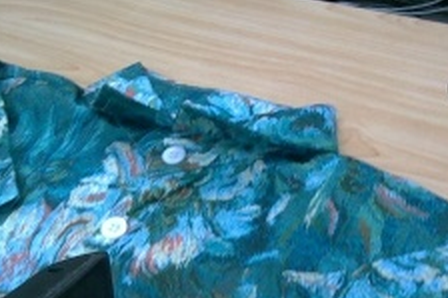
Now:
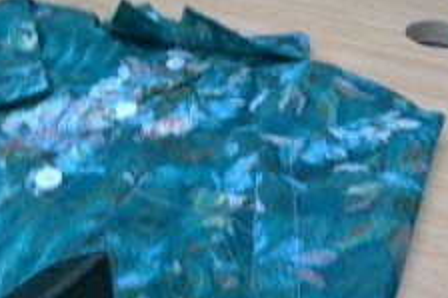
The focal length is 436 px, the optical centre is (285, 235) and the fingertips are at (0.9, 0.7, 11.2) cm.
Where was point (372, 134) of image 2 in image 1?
[432, 279]
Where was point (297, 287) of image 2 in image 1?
out of view
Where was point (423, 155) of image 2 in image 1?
out of view
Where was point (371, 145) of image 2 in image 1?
[431, 295]
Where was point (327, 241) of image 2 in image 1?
out of view
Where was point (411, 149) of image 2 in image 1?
out of view
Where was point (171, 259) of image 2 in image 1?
out of view
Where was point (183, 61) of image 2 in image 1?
[182, 151]
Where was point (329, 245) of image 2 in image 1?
out of view
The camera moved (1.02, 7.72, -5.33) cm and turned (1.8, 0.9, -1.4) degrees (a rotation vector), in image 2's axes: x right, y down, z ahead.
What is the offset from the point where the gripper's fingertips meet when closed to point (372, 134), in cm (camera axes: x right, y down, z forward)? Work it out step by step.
In image 1: (432, 279)
Lens distortion: small
Without the rotation = (432, 279) rotated by (-1.8, -0.9, 1.4) degrees = (424, 296)
Shift in y = 296 - 134 = 162 px
Pixels from centre = 296 - 235 = 61 px
Depth = (focal length * move down - pixels from centre * move ahead) / shift = (436 * 7.72 - 61 * (-5.33)) / 162 = (3365.92 - (-325.13)) / 162 = 3691.05 / 162 = 22.8 cm
Right of the camera = (x - centre x) * depth / focal length = (372 - 285) * 22.8 / 436 = 4.5 cm
Down from the camera = (y - centre y) * depth / focal length = (134 - 235) * 22.8 / 436 = -5.3 cm
Offset = (right, down, depth) - fingertips = (4.5, -5.3, 22.8) - (0.9, 0.7, 11.2) = (3.6, -6.0, 11.6) cm
Is that point where the fingertips would close? no
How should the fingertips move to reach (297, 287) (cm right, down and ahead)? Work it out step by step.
In image 1: out of view, so can't triangulate
Estimated depth: about 17.2 cm
Right of the camera = (x - centre x) * depth / focal length = (297 - 285) * 17.2 / 436 = 0.5 cm
Down from the camera = (y - centre y) * depth / focal length = (287 - 235) * 17.2 / 436 = 2.1 cm
Offset = (right, down, depth) - fingertips = (0.5, 2.1, 17.2) - (0.9, 0.7, 11.2) = (-0.4, 1.4, 6.0) cm
Is that point where the fingertips would close? no
